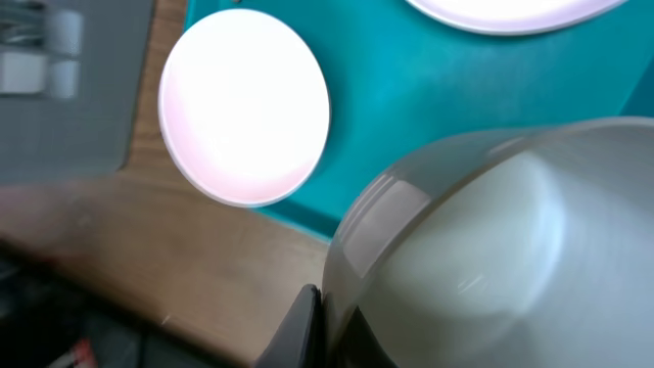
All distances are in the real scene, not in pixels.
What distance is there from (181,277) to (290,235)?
133 mm

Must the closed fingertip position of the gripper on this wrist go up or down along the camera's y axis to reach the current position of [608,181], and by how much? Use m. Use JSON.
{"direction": "up", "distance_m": 0.035}

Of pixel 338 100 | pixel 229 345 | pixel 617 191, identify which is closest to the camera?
pixel 617 191

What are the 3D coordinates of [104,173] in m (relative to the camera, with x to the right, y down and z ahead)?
(-0.219, -0.009, 0.328)

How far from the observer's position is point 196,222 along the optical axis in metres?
0.31

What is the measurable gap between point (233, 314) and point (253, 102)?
20.5cm

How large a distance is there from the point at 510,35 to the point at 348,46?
0.329ft

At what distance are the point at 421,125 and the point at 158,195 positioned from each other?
246mm

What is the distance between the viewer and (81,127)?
26.1 cm

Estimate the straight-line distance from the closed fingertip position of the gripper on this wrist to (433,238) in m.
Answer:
0.06

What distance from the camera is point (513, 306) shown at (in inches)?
5.30

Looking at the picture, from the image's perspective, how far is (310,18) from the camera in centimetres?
23.4

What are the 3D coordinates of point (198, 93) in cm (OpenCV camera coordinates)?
(-9.0, -6.4, 23.7)

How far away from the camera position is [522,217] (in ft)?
0.41

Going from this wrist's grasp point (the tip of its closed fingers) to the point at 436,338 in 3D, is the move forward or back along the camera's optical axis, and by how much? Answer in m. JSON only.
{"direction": "forward", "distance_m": 0.040}

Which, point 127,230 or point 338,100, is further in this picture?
point 127,230

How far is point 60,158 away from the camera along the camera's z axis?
25.7 cm

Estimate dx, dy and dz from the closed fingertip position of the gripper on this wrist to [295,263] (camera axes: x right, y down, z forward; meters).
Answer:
(-0.024, 0.035, 0.191)

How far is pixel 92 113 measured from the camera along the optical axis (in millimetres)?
264

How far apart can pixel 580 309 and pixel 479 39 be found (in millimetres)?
160

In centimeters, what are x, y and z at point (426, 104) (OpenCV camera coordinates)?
(6.9, -5.3, 22.4)

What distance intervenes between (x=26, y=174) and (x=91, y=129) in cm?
5.5

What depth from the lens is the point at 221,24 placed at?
20.7 cm

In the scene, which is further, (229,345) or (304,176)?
(229,345)

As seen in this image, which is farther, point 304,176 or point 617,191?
point 304,176

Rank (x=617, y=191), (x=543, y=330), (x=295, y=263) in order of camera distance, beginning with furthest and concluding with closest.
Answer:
(x=295, y=263) → (x=543, y=330) → (x=617, y=191)

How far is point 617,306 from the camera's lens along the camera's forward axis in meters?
0.12
